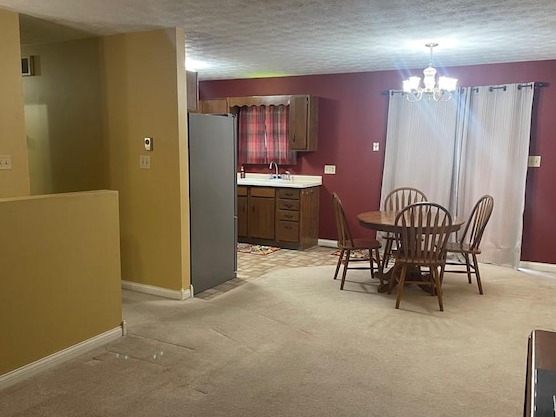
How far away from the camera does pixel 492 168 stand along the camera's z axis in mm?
5143

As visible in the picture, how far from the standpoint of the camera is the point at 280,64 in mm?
5463

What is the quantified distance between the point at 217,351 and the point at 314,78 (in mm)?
4241

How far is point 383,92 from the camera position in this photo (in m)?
5.72

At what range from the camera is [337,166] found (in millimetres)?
6171

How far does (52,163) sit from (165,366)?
2.85 meters

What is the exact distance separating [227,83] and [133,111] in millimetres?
3105

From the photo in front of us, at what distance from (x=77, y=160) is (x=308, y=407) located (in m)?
3.29

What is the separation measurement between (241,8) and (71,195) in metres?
1.64

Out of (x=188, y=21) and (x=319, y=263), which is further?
(x=319, y=263)

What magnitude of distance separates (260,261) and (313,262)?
2.01 feet

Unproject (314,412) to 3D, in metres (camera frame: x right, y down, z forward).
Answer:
(0.18, 1.01, 2.29)

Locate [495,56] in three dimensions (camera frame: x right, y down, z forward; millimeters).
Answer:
(2195, -1533, 4663)

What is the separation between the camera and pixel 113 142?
418cm

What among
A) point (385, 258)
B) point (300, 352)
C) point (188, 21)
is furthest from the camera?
point (385, 258)

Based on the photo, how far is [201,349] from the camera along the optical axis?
3.01 metres

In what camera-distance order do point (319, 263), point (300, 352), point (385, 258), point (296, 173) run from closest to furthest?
point (300, 352) < point (385, 258) < point (319, 263) < point (296, 173)

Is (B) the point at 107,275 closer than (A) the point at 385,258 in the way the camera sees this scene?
Yes

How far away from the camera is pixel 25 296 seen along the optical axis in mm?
2585

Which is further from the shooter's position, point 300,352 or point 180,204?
point 180,204

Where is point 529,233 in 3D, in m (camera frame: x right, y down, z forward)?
(2.78, 0.28, 5.08)

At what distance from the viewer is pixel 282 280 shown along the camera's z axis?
457 centimetres

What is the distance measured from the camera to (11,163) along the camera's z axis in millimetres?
3531
